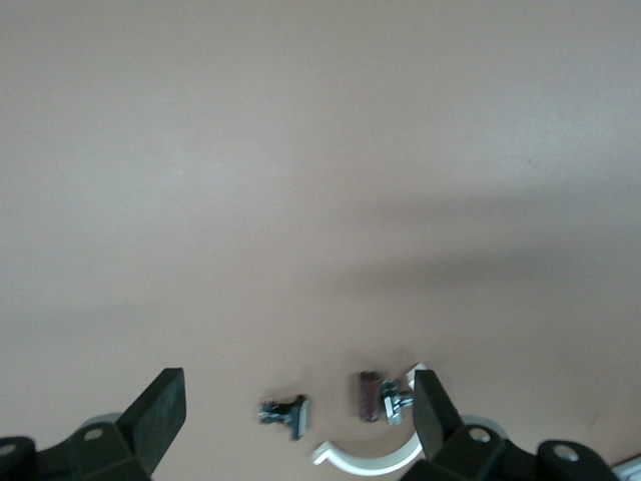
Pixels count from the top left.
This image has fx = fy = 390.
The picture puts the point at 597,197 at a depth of 50.9 cm.
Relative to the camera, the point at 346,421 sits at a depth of 54.8 cm.
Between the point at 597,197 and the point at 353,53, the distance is 37.1 cm.
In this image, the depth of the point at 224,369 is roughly 53.5 cm.
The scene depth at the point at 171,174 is 49.7 cm.
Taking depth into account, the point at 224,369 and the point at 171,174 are 27.1 cm apart.
